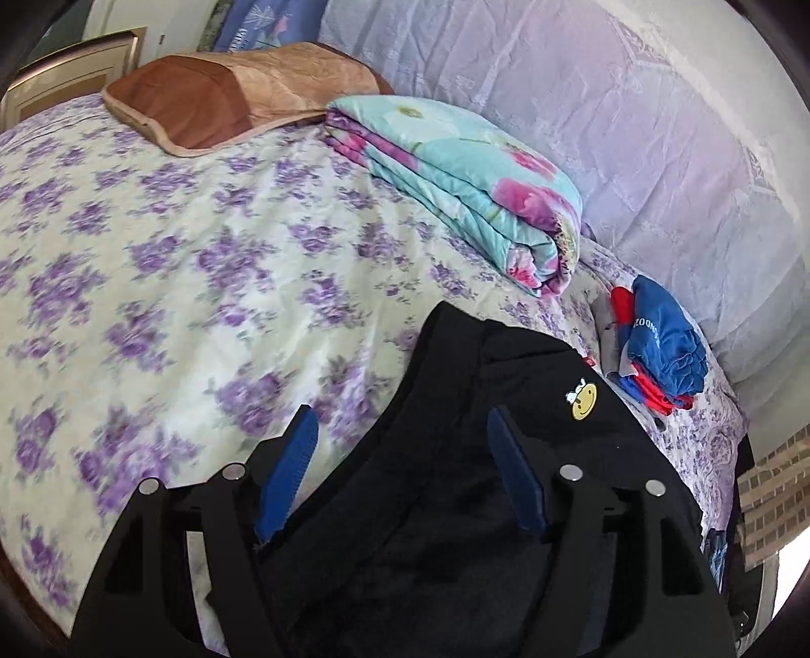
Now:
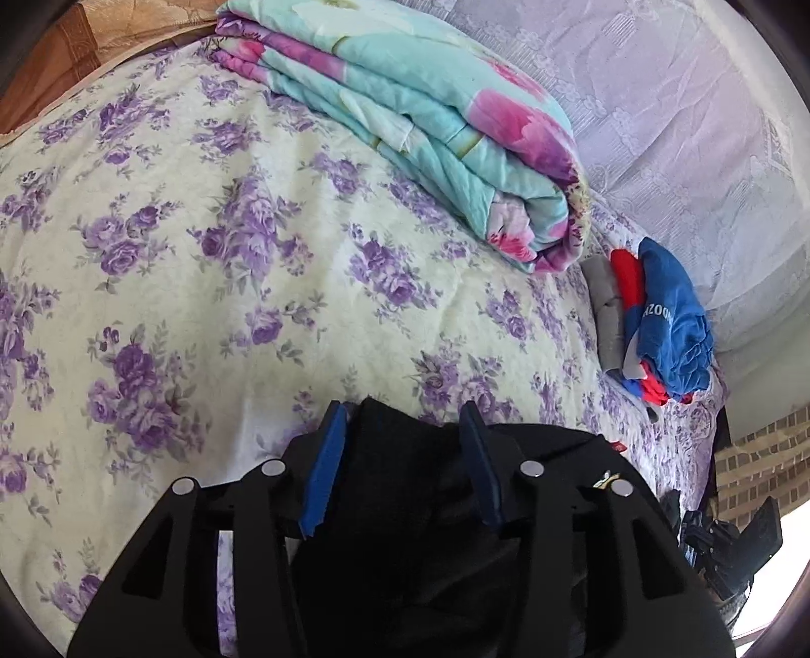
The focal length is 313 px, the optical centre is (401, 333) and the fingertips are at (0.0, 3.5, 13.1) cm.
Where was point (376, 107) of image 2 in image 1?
[439, 190]
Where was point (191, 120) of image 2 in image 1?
[331, 185]
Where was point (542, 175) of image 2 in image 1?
[538, 229]
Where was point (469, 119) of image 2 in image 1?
[493, 198]
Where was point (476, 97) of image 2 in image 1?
[497, 183]
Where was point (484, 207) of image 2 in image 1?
[504, 252]
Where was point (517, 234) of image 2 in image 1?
[525, 267]
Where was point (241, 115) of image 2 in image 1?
[360, 187]
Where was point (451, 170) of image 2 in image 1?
[484, 230]
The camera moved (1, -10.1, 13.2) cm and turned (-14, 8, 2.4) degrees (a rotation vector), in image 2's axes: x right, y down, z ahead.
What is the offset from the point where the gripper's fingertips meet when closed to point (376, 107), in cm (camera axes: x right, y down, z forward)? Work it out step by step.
Same point in image 1: (439, 190)
Lens distortion: too large to triangulate
Depth ≈ 20.5 cm
Right of the camera ≈ -2.1 cm
Down from the camera ≈ -18.4 cm
From the fingertips = (right, down, depth) - fingertips = (-2.1, -18.4, 20.5) - (0.0, 3.5, 13.1) = (-2.1, -21.9, 7.4) cm
If I closed now, would that point be between the fingertips? no
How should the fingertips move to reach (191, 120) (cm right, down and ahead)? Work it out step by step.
Same point in image 1: (331, 185)
Lens distortion: too large to triangulate
Depth ≈ 13.7 cm
Right of the camera ≈ -14.2 cm
Down from the camera ≈ -14.4 cm
From the fingertips = (right, down, depth) - fingertips = (-14.2, -14.4, 13.7) - (0.0, 3.5, 13.1) = (-14.2, -17.9, 0.6) cm
If I closed now, would that point be between the fingertips? no
